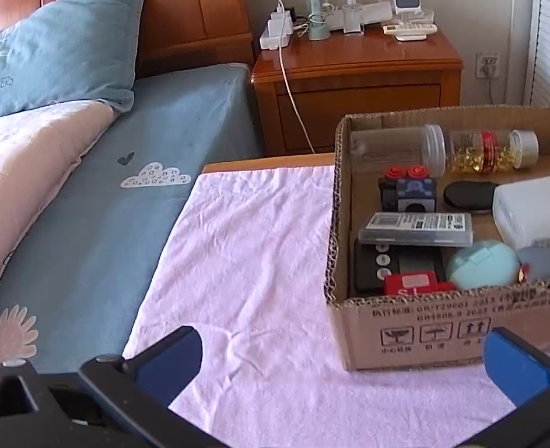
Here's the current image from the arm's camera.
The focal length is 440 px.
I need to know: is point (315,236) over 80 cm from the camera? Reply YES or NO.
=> NO.
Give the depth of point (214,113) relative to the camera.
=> 86.0 cm.
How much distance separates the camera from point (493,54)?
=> 118.3 cm.
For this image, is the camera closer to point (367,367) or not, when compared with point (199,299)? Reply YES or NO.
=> YES.
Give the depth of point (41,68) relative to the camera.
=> 89.4 cm.
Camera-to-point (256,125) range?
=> 104.2 cm.
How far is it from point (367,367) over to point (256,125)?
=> 84.1 cm.
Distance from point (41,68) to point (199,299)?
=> 84.7 cm.
